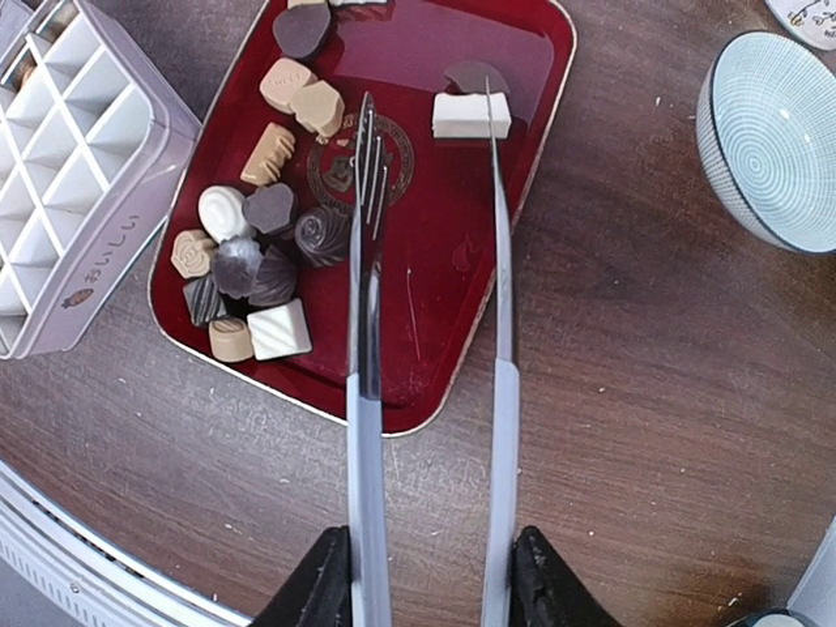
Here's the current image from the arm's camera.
The gap between the jaw tips and the dark red tray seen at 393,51 is about 228 mm.
The lateral correction needed for the chocolate seen at 323,229 is to the left.
The depth at the white compartmented plastic box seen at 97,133 is 174 mm.
Along the gripper's pointing direction, the chocolate seen at 323,229 lies ahead of the fingertips by 133 mm.
To line up on the white compartmented plastic box, the camera view shows the gripper should go up.
The side offset from the fingertips to the white compartmented plastic box works out to 172 mm to the left.
In the gripper frame, the vertical correction needed to align with the chocolate seen at 323,229 is 42 mm up.
